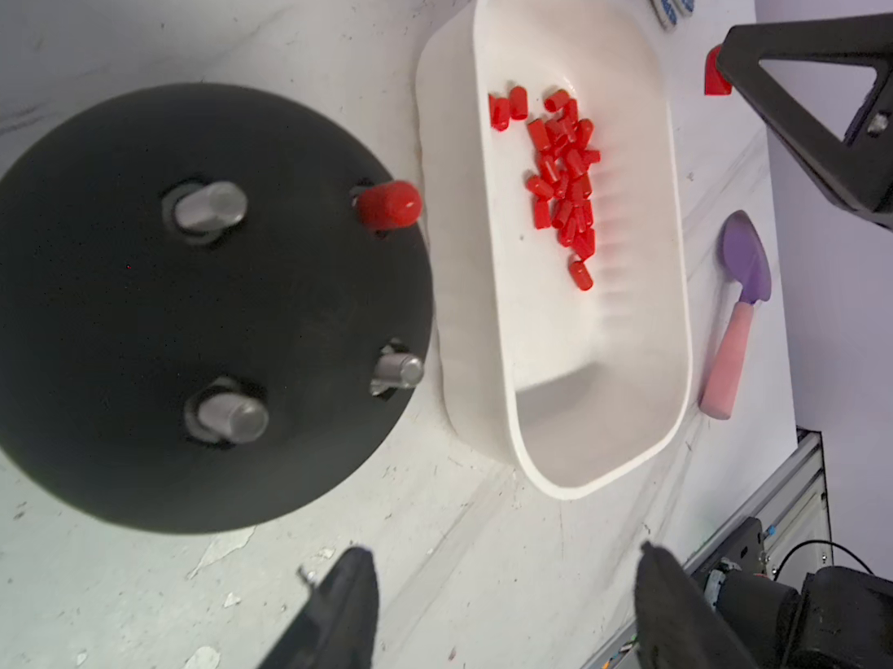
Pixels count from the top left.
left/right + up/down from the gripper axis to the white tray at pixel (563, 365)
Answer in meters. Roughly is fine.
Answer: right: 0.03 and down: 0.13
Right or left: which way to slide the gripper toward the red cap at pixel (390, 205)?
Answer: left
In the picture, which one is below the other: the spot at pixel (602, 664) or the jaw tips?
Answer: the spot at pixel (602, 664)
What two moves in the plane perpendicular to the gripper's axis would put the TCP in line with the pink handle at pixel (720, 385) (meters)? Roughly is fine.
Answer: right: 0.18 and down: 0.21
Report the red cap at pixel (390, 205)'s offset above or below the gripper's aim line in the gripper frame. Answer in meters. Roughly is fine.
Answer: up: 0.04
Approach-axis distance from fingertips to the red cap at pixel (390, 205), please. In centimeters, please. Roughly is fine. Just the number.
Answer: 6
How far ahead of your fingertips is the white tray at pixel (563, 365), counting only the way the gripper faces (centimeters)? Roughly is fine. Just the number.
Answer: 23
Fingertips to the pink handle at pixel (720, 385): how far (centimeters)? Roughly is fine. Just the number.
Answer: 43
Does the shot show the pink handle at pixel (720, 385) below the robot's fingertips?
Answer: no
